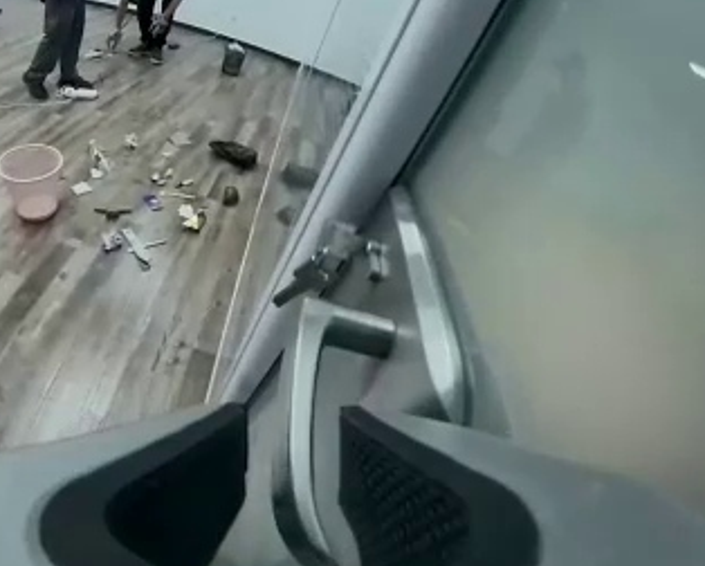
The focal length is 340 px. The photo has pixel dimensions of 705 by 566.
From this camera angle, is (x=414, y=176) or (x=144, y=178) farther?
(x=144, y=178)

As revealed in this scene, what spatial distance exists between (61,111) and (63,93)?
0.24 m

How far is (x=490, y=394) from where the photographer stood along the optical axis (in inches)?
4.72

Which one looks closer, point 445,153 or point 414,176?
point 445,153

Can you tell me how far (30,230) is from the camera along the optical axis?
1042 mm

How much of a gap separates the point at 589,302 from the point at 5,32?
4206mm

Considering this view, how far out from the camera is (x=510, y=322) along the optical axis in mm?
120

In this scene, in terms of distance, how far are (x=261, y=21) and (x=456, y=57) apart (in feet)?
14.12

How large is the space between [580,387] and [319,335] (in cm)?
9.6

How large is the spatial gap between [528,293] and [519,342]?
0.056ft

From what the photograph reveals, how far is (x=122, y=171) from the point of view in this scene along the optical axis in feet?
4.79

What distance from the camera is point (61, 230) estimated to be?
1118mm

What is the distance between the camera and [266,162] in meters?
2.06

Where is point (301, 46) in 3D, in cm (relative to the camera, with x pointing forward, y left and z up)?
(344.9, 52.9, 282.0)

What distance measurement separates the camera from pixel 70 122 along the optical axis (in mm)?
1471

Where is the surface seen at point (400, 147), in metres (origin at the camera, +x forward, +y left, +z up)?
(0.209, -0.033, 0.086)

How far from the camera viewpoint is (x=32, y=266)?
980 millimetres

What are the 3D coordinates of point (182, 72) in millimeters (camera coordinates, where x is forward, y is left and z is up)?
(2427, 1471, 1861)

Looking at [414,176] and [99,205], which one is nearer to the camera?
[414,176]

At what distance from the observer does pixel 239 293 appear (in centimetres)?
136.4

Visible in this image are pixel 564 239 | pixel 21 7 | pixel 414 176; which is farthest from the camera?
pixel 21 7

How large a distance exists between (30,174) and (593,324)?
1792 mm

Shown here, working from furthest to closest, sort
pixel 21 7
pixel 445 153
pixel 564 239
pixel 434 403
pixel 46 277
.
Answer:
1. pixel 21 7
2. pixel 46 277
3. pixel 445 153
4. pixel 434 403
5. pixel 564 239
